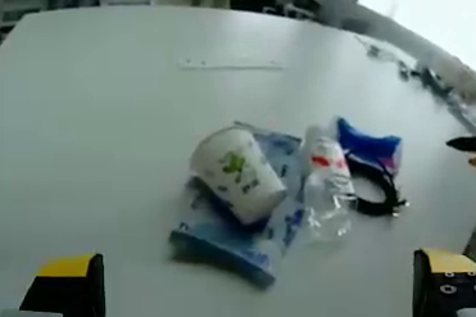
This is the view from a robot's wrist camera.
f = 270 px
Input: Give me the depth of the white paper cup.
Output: roughly 25.0cm
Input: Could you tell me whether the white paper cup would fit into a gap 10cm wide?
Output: yep
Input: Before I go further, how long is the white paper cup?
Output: roughly 9.1cm
